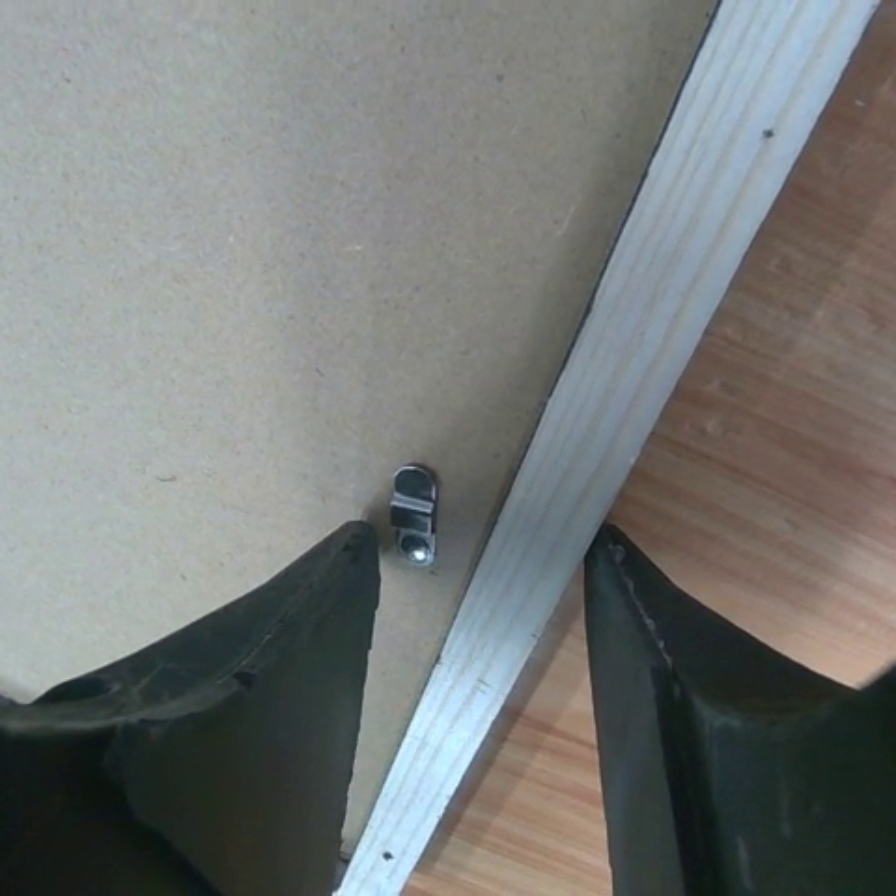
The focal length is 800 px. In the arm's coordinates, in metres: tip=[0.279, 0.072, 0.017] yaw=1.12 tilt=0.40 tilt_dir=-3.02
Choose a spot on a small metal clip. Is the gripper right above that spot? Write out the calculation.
Small metal clip: pixel (413, 504)
Where the gripper would land: (486, 513)
Offset right in the image ≈ -0.015 m
Offset up in the image ≈ 0.001 m
Image right, in the arm's axes = (cos(yaw), sin(yaw)) = (cos(1.12), sin(1.12)) = (0.436, 0.900)
Image up, in the arm's axes = (-sin(yaw), cos(yaw)) = (-0.900, 0.436)
Move = offset right × image right + offset up × image up = -0.015 × (0.436, 0.900) + 0.001 × (-0.900, 0.436) = (-0.007, -0.013) m
Goal = tip + move = (0.279, 0.072) + (-0.007, -0.013) = (0.272, 0.059) m
Length of the move = √((-0.007)² + (-0.013)²) = 0.015 m
Lined up (within 0.02 m)? 0.015 < 0.02, so yes
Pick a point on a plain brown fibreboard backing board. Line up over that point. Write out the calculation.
Plain brown fibreboard backing board: pixel (167, 252)
Where the gripper would land: (486, 513)
Offset right in the image ≈ -0.057 m
Offset up in the image ≈ 0.049 m
Image right, in the arm's axes = (cos(yaw), sin(yaw)) = (cos(1.12), sin(1.12)) = (0.436, 0.900)
Image up, in the arm's axes = (-sin(yaw), cos(yaw)) = (-0.900, 0.436)
Move = offset right × image right + offset up × image up = -0.057 × (0.436, 0.900) + 0.049 × (-0.900, 0.436) = (-0.069, -0.030) m
Goal = tip + move = (0.279, 0.072) + (-0.069, -0.030) = (0.210, 0.042) m
Length of the move = √((-0.069)² + (-0.030)²) = 0.075 m
Already lined up (within 0.02 m)? 0.075 ≥ 0.02, so no
